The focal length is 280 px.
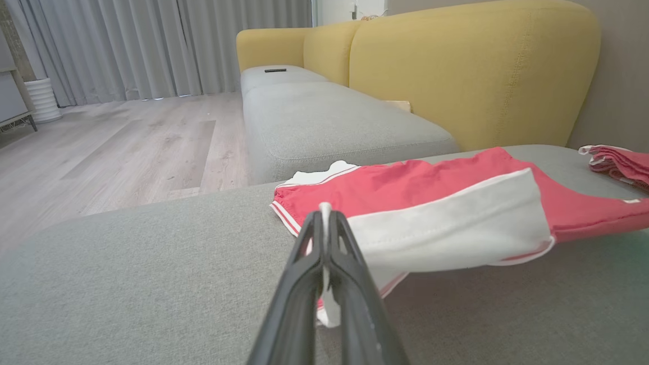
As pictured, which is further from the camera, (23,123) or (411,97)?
(23,123)

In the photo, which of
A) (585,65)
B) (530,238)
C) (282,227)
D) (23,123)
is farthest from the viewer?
(23,123)

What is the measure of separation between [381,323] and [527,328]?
228 mm

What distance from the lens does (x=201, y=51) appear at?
10.773 ft

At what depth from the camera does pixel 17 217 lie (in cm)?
104.7

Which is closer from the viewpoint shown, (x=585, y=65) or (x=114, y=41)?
(x=585, y=65)

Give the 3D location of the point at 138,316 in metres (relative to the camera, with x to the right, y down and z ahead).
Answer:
(-0.158, 0.115, 0.223)

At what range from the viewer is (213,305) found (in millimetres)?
231

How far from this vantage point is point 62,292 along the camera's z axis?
0.252 m

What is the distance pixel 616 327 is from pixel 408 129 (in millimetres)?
625

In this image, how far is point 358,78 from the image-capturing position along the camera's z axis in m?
1.528

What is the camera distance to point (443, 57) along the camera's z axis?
0.866 m

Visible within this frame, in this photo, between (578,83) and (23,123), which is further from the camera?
(23,123)

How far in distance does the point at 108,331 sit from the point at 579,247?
46.2 cm

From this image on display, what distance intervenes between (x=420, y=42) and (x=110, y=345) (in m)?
1.113

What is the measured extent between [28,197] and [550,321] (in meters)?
1.830

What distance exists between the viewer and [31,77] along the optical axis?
238.0cm

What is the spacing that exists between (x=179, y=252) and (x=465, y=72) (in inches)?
32.93

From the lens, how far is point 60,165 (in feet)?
4.981

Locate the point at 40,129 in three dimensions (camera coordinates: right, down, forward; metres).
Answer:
(-2.386, -0.446, 2.209)

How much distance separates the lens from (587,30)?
0.646 meters

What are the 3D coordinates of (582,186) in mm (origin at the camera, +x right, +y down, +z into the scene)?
(394, 6, 404)

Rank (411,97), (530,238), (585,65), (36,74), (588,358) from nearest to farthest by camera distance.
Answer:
(530,238) → (588,358) → (585,65) → (411,97) → (36,74)
